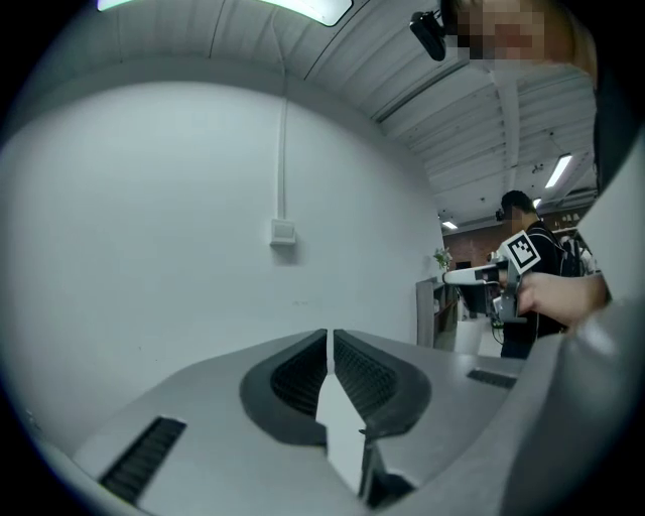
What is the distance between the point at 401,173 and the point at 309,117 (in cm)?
91.7

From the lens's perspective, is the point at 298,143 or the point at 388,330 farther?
the point at 388,330

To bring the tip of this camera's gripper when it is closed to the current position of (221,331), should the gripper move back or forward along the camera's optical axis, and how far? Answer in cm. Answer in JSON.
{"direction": "forward", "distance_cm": 29.1}

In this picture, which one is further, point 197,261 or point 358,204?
point 358,204

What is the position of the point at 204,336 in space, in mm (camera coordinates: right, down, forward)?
(-372, 246, 370)

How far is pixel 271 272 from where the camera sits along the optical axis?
0.516m

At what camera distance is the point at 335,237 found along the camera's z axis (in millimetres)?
683

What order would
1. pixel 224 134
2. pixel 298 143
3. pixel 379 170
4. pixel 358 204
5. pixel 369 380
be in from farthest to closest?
pixel 379 170, pixel 358 204, pixel 298 143, pixel 224 134, pixel 369 380

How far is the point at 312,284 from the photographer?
23.46 inches

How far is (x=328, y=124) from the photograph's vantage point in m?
0.768

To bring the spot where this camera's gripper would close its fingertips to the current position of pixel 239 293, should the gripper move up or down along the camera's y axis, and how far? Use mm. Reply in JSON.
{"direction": "down", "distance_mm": 66}

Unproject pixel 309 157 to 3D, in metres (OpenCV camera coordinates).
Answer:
(-0.068, -0.483, 0.661)

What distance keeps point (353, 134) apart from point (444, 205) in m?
3.063

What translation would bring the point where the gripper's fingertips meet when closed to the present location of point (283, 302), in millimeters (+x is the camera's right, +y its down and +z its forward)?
(-153, 111, 415)

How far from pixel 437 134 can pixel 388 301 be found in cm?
196.1

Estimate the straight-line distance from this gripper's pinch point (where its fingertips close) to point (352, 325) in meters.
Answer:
0.642

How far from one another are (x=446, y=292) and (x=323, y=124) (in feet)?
5.390

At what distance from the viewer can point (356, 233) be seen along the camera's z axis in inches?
29.84

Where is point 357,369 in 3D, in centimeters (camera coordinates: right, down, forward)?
(2.0, 6.9, 8.0)

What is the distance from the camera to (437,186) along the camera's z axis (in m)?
2.188

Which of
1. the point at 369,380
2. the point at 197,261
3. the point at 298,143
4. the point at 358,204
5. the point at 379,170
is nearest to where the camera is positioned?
the point at 369,380

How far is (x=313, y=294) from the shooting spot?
1.948ft

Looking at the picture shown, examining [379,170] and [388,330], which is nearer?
[388,330]

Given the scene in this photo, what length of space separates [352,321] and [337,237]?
40.4cm

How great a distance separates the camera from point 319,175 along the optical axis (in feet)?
2.231

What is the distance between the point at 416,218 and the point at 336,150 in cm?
90.3

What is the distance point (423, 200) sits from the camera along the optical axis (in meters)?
1.387
